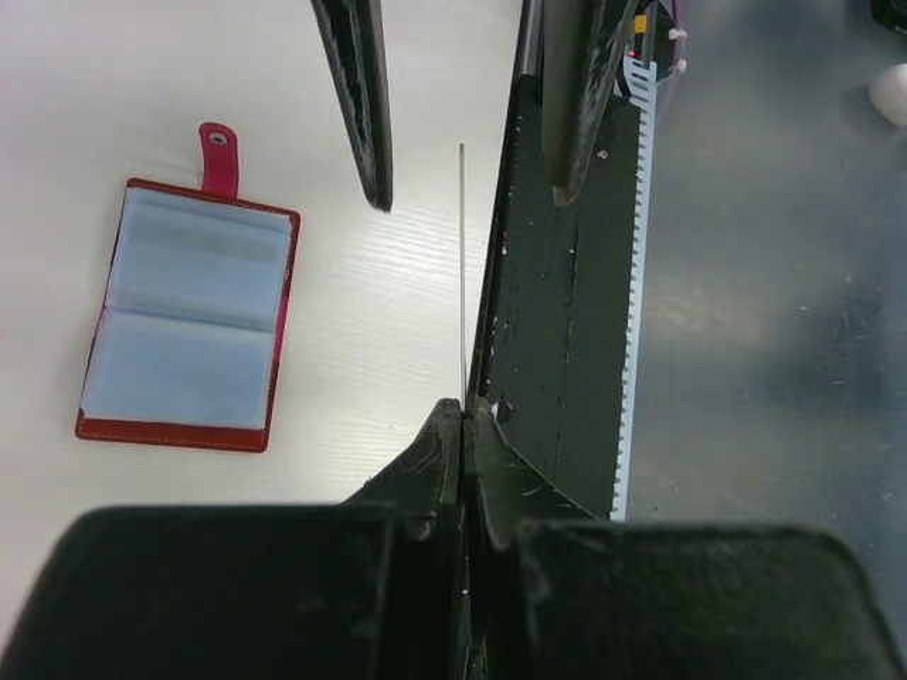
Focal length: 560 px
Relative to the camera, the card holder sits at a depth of 0.330 meters.
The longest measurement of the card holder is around 0.159 meters.
